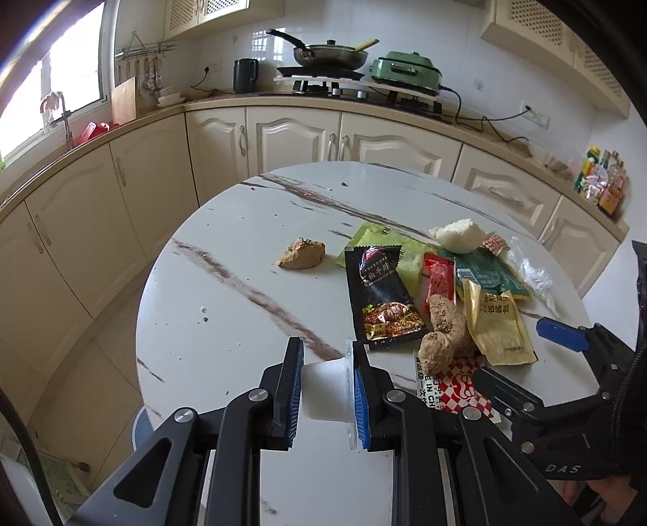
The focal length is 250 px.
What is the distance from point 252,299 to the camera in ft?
0.853

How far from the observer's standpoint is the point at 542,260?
1.156 ft

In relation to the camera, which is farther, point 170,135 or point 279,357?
point 170,135

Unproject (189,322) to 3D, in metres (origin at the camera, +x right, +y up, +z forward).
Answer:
(-0.134, -0.043, 0.233)

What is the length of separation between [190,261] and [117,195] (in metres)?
0.995

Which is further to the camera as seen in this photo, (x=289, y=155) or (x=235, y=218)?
(x=289, y=155)

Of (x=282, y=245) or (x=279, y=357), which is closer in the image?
(x=279, y=357)

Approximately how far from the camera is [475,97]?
37.27 inches

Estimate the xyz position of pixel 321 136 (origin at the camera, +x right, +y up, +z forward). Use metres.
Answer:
(-0.019, 0.544, 0.907)

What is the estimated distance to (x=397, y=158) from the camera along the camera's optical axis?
0.855 m

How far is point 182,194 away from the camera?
4.129 ft

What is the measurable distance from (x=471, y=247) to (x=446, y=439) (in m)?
0.289

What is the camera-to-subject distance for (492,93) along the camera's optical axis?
88.8cm

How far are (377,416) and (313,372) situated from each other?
4.5cm

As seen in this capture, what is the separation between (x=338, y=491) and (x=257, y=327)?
6.22 inches

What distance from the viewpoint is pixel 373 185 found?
470 millimetres

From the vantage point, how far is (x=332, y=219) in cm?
37.5

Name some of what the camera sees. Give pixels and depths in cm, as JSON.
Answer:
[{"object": "round marble table", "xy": [226, 307], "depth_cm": 24.9}, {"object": "red sachet", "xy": [438, 279], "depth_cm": 26.0}, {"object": "pan", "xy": [329, 54], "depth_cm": 78.9}, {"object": "green cooker", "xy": [406, 66], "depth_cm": 68.2}, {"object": "black packet", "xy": [380, 295], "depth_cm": 26.0}, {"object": "small white plastic cup", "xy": [323, 390], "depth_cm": 10.9}]
